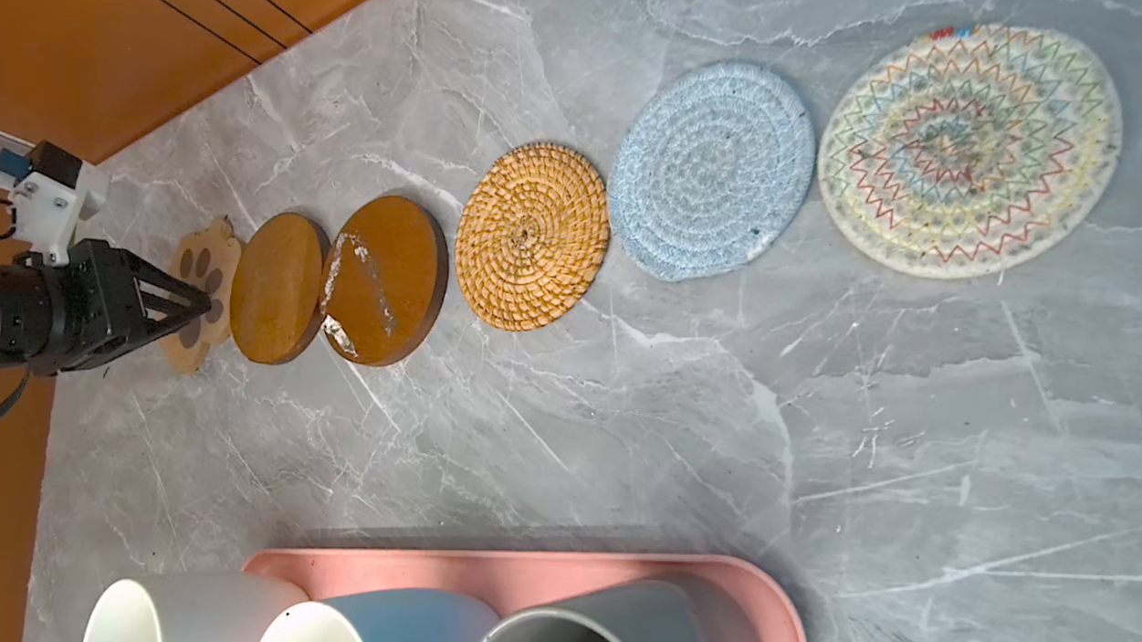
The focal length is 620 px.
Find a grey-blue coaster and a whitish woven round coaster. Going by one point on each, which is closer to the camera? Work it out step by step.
Grey-blue coaster: pixel (710, 183), depth ≈ 30.9 cm
Whitish woven round coaster: pixel (971, 141), depth ≈ 25.4 cm
Comparison: 25.4 < 30.9
Answer: whitish woven round coaster
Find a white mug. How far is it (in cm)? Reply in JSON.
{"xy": [174, 632], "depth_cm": 31.3}
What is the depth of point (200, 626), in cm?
32.4
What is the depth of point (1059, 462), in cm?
22.8
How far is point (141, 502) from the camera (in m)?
0.529
